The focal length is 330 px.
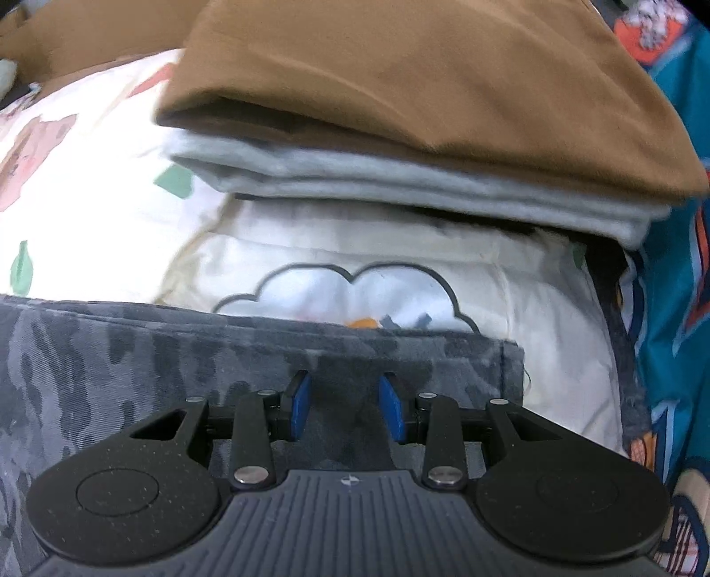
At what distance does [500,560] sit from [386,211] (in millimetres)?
209

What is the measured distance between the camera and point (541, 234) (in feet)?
0.740

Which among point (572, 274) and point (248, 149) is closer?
point (248, 149)

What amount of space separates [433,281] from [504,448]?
0.482 feet

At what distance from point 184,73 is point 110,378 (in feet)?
0.544

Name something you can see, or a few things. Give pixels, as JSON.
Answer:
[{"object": "teal patterned cloth", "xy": [679, 266]}]

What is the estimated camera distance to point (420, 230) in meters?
0.213

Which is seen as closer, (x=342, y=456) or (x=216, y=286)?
(x=342, y=456)

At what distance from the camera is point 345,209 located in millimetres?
217

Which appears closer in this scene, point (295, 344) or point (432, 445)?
point (432, 445)

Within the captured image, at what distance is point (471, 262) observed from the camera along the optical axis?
8.14 inches

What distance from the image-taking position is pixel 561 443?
0.060 m

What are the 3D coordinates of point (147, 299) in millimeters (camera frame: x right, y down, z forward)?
(-137, -1, 188)

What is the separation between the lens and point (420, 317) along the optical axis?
19.4cm

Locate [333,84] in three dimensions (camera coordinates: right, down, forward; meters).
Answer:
(-0.009, -0.094, 0.120)

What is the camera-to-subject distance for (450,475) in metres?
0.055

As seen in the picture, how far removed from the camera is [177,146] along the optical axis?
147 mm

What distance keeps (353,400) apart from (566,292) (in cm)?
18.1
